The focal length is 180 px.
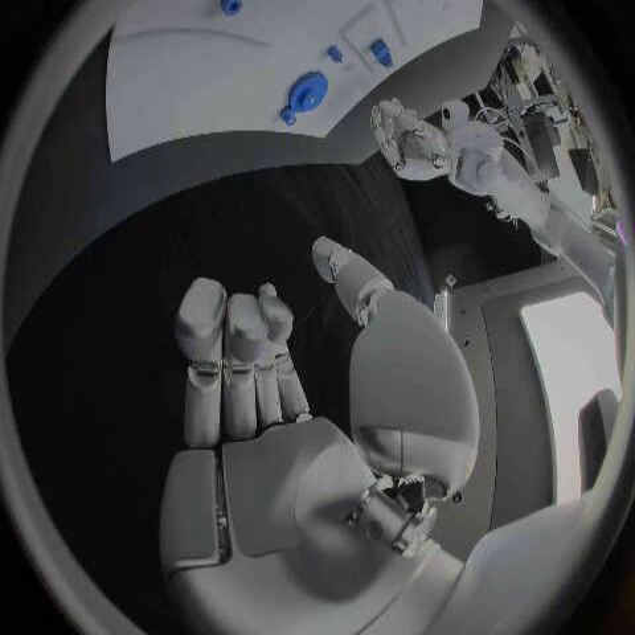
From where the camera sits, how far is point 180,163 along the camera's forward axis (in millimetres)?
164

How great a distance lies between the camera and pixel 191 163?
179mm

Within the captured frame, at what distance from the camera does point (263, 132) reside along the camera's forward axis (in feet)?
0.729

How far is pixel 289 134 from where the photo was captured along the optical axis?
0.261 meters

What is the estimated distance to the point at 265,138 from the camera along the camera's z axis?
0.237m

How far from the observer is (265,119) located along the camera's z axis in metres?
0.194

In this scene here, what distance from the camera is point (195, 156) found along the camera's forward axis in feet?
0.570

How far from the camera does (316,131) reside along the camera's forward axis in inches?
11.61
